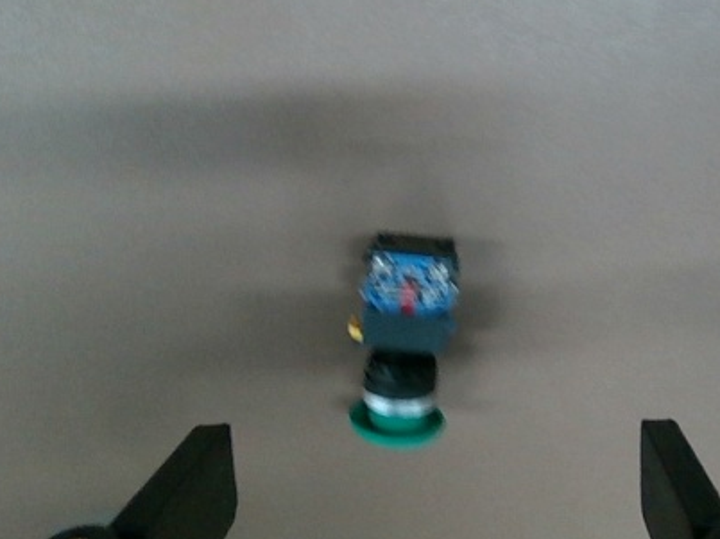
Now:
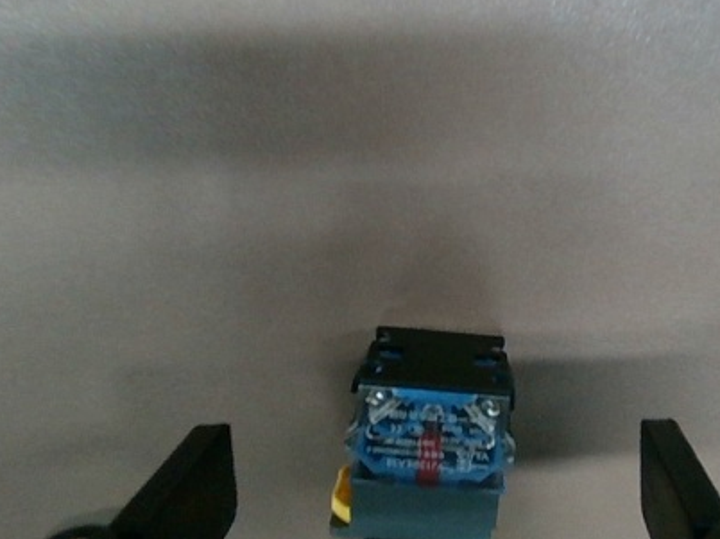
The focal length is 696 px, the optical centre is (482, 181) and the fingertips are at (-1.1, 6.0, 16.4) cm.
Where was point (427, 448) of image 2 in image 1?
[407, 293]
